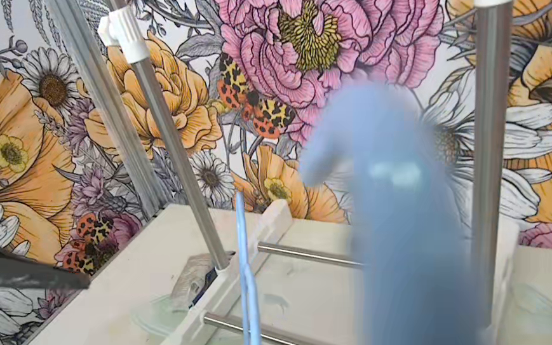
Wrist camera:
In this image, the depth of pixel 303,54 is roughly 673 mm.
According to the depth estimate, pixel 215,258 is 648 mm from the camera.
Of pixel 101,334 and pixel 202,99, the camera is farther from pixel 202,99.
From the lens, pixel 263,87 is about 739 mm away.
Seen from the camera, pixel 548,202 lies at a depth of 600 mm.
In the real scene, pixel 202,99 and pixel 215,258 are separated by 305 mm, point to point.
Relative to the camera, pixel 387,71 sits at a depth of 624 mm.
